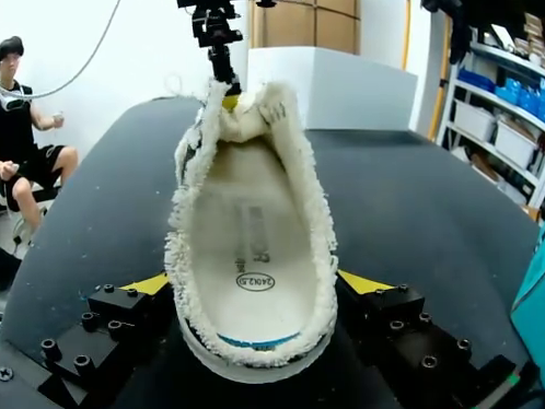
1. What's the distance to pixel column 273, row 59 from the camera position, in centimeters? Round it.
43 cm
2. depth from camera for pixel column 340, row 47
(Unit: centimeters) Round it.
130 cm
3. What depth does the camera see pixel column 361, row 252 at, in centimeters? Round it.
16 cm
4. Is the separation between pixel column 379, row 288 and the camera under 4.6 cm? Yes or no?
no
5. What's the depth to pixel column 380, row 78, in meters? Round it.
0.36 m
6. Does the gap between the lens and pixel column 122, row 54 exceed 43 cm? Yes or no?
yes
